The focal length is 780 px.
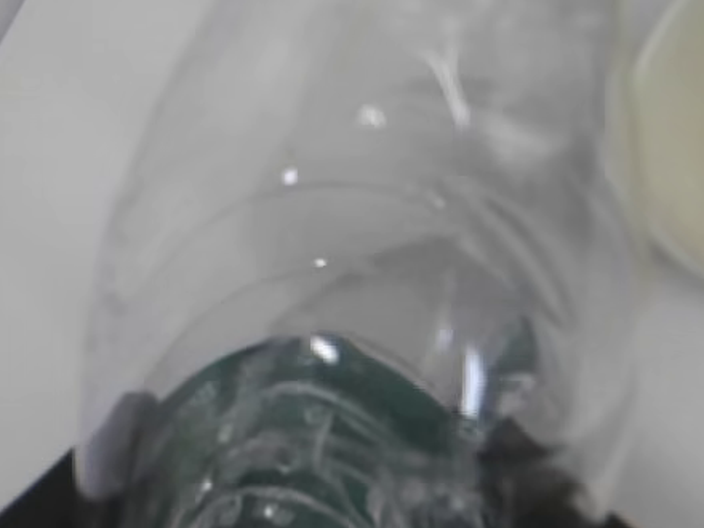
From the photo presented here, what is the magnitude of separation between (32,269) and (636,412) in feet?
0.82

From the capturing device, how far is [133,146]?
324 millimetres

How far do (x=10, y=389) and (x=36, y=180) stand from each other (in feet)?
0.31

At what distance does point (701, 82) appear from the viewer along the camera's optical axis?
0.719 feet

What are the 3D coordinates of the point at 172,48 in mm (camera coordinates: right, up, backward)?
(-76, 91, -325)

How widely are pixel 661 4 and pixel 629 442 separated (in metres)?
0.12

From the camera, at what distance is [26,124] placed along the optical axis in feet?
1.19

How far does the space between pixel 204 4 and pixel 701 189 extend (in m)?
0.21

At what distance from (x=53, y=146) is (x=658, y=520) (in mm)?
281

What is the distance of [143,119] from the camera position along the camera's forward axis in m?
0.32

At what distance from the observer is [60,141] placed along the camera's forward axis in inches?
13.67

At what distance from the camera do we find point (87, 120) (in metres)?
0.34

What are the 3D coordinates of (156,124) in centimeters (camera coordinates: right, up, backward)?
(-8.1, 5.8, -31.9)

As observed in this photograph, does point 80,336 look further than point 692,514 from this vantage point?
Yes

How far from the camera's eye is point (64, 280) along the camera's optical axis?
0.33m

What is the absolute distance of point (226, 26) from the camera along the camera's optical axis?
317 mm

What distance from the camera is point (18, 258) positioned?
0.34 meters

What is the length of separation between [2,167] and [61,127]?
0.04 meters

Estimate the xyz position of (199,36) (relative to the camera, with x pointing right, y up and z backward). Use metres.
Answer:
(-0.063, 0.095, -0.320)
